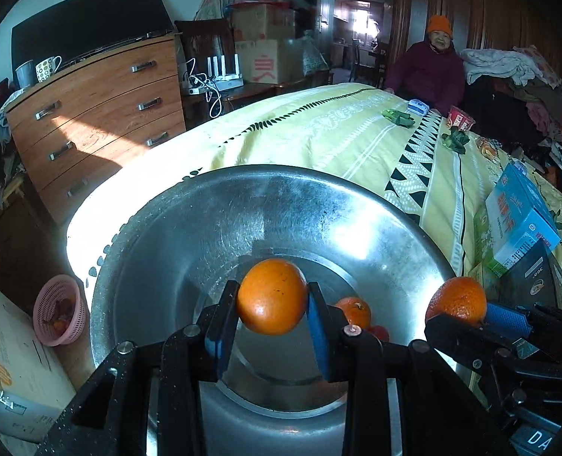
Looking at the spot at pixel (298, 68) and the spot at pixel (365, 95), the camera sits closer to the spot at pixel (365, 95).
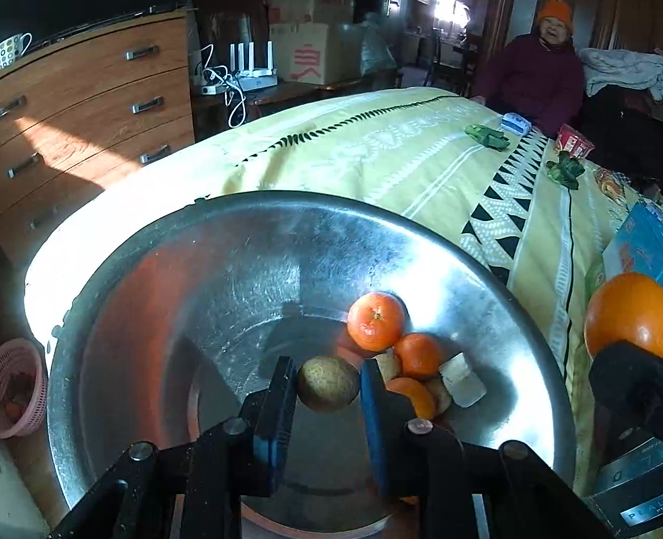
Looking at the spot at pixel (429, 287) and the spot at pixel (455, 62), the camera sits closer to the spot at pixel (429, 287).
